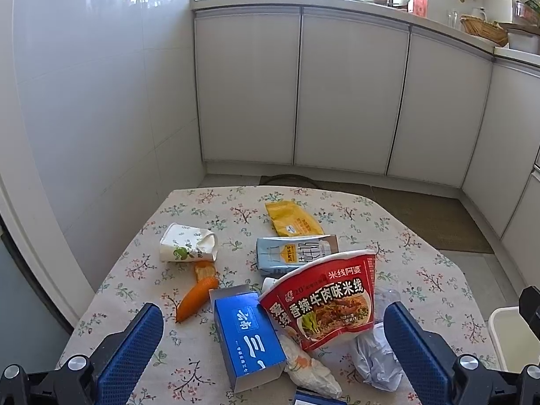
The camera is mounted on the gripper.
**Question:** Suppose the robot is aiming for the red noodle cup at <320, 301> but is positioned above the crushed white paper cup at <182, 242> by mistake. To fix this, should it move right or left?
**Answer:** Right

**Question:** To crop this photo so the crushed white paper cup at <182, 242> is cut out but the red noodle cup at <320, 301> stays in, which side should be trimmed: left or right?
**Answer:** Left

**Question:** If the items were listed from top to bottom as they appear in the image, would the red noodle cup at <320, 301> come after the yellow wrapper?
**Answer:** Yes

